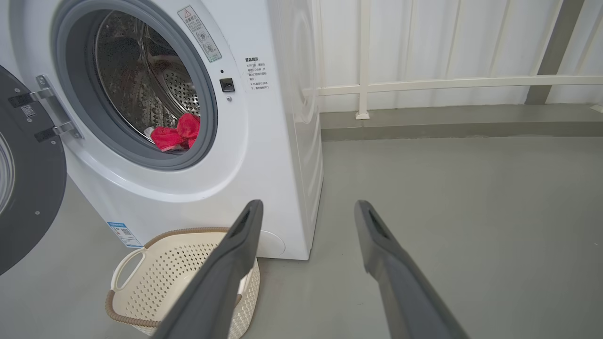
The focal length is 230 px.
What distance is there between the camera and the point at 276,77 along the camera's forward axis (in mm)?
353

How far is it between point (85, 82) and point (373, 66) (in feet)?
3.826

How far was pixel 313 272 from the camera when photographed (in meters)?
0.615

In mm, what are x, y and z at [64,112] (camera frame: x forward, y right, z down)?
(477, -506, -166)

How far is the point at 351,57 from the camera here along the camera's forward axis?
3.838 feet

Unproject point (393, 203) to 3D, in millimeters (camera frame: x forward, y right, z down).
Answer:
(794, 321, 50)

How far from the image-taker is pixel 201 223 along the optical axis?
0.593 metres

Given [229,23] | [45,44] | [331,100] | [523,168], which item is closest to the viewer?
[229,23]

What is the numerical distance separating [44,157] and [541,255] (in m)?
1.175

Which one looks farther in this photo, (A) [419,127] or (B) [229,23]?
(A) [419,127]

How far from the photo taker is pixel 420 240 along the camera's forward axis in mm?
655

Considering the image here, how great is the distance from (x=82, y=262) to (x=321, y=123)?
46.25 inches

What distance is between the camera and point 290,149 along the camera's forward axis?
1.396 ft

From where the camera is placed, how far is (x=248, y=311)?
19.23 inches

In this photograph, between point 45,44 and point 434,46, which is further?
point 434,46

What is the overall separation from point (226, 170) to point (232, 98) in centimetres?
15.6

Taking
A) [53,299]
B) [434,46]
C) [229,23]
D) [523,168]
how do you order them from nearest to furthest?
[229,23], [53,299], [523,168], [434,46]

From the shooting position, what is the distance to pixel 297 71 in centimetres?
46.1

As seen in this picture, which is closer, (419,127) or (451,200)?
(451,200)

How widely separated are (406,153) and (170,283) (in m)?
1.030

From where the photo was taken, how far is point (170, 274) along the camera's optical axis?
0.617 meters

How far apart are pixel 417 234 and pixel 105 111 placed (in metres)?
0.869

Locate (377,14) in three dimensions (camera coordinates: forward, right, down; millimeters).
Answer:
(1052, 360, -815)
